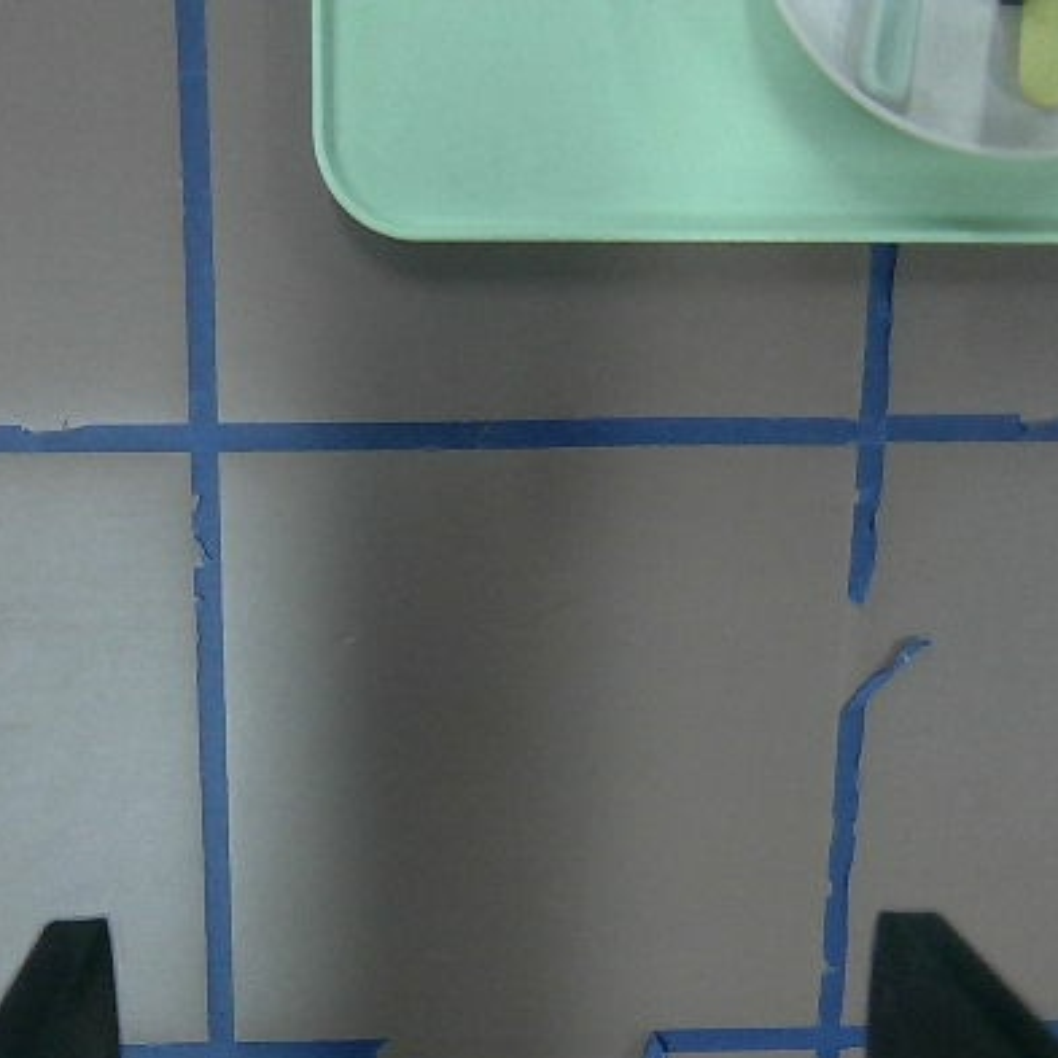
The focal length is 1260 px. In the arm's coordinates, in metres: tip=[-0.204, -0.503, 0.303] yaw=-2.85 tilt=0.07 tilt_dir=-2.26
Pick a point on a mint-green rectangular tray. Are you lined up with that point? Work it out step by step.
Mint-green rectangular tray: at (475, 119)
Spot straight below the gripper: (404, 608)
Gap right in the picture ≈ 0.027 m
Gap up in the picture ≈ 0.166 m
Picture right, in the arm's axes = (cos(yaw), sin(yaw)) = (cos(-2.85), sin(-2.85)) = (-0.958, -0.287)
Picture up, in the arm's axes = (-sin(yaw), cos(yaw)) = (0.287, -0.958)
Move = gap right × picture right + gap up × picture up = 0.027 × (-0.958, -0.287) + 0.166 × (0.287, -0.958) = (0.022, -0.167) m
New position = tip + move = (-0.204, -0.503) + (0.022, -0.167) = (-0.182, -0.670) m
Length of the move = √(0.022² + (-0.167)²) = 0.168 m
Lined up (within 0.02 m)? 0.168 ≥ 0.02, so no
